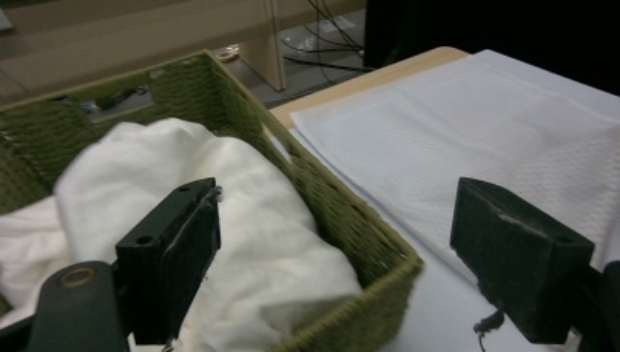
Question: Tell me how far into the scene the basket @ (369, 244) sits, measured from the camera. [mm] No need to be exact. Digits only. If something is missing from the image, reply "missing".
Answer: 233

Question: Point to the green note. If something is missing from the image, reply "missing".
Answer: missing

Question: Depth reading at pixel (153, 156) in mm? No need to be exact. Digits only.
Answer: 307

Question: Pixel (266, 303) is how far from the camera in mm? No need to be exact. Digits only.
Answer: 195

